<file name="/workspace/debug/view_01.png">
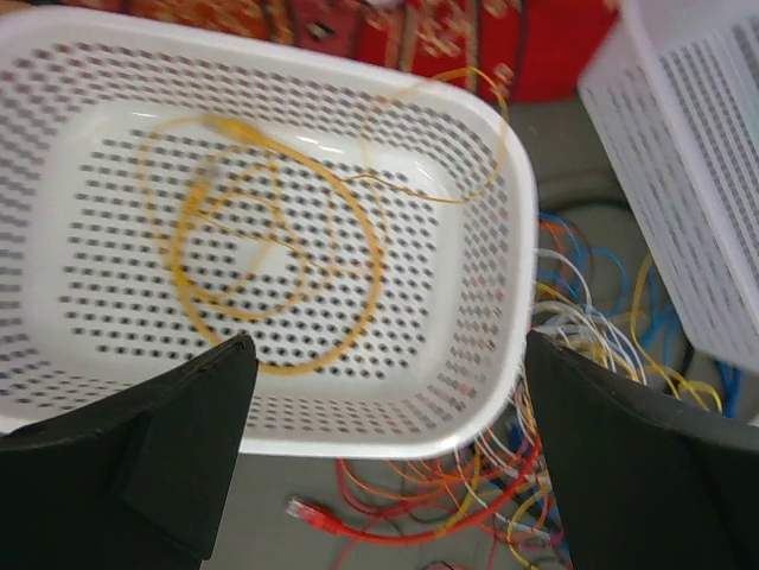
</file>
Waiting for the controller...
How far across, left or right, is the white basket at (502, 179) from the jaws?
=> 3.1in right.
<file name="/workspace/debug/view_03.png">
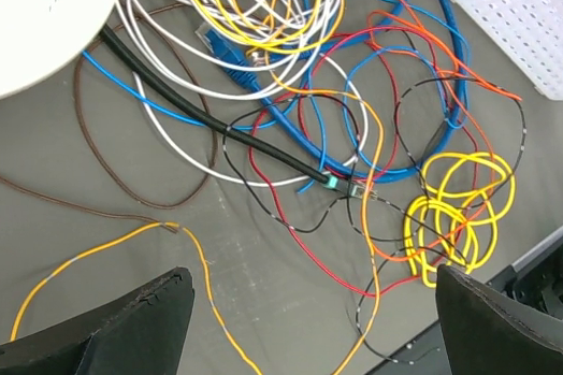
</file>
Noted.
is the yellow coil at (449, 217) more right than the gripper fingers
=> Yes.
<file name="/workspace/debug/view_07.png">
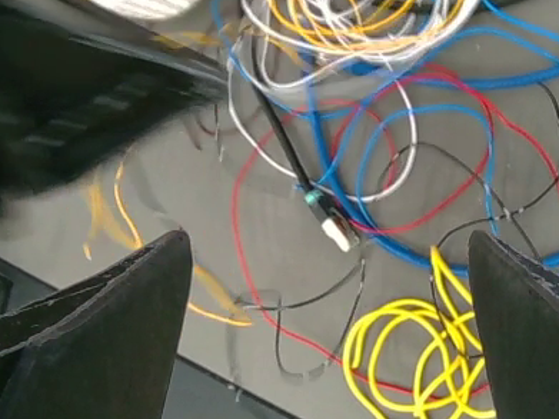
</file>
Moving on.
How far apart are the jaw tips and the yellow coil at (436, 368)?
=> 8.3in.
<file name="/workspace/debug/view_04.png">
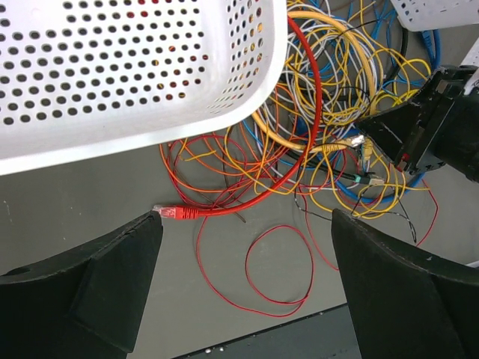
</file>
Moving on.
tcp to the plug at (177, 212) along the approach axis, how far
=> 3.1in.
